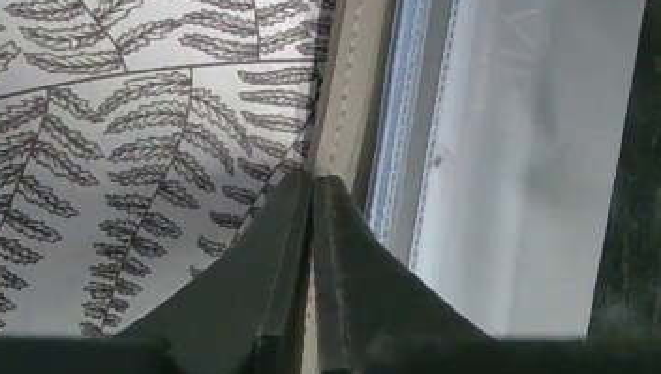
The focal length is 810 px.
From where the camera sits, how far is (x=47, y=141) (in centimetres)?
12.8

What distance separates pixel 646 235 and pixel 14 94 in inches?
5.50

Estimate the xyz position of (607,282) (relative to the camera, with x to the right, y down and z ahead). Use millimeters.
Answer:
(62, 21, 186)

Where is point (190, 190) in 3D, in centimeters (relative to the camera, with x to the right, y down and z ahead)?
(-2.4, 0.0, 14.2)

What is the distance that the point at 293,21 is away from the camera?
0.147 metres

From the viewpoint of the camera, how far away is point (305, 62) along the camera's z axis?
0.150m

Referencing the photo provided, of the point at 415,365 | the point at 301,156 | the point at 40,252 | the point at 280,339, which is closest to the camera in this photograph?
the point at 415,365

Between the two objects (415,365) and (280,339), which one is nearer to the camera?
(415,365)

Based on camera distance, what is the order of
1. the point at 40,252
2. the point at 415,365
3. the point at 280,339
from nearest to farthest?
the point at 415,365
the point at 280,339
the point at 40,252

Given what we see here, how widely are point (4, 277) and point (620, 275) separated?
0.429 feet

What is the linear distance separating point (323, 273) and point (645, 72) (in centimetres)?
11.2

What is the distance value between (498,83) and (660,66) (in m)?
0.044

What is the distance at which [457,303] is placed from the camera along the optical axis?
16.8 centimetres

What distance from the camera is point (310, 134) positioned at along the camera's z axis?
153 mm

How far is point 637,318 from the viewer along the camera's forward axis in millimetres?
192

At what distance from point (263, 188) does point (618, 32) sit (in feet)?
0.285

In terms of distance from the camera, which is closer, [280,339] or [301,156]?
[280,339]

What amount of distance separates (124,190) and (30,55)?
27 mm

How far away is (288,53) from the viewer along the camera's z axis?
0.148 m

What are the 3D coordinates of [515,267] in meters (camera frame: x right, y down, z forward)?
(0.039, 0.017, 0.174)

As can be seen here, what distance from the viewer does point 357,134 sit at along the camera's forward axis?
6.05 inches

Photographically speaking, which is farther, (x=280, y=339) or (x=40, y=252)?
(x=40, y=252)

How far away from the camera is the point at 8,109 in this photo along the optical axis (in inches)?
4.89
